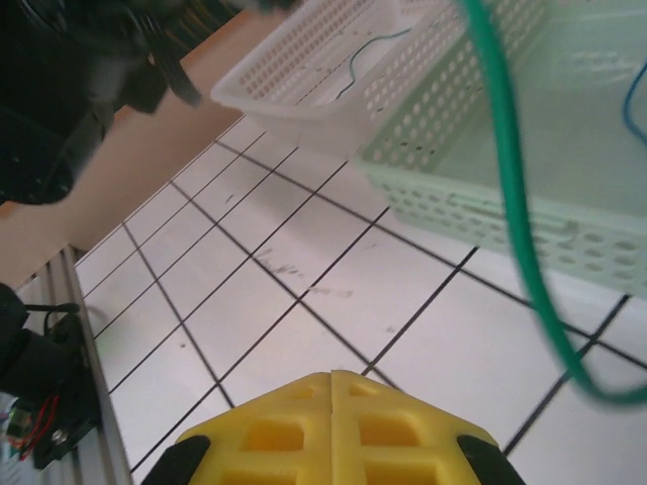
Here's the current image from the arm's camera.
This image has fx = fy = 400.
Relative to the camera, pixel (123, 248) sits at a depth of 581 mm.
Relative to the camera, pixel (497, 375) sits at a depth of 247 mm.
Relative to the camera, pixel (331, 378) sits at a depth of 86 mm.
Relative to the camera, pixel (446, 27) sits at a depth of 376 mm.
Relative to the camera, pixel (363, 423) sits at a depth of 69 mm.
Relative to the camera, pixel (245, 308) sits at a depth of 386 mm.
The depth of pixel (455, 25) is 383 mm.
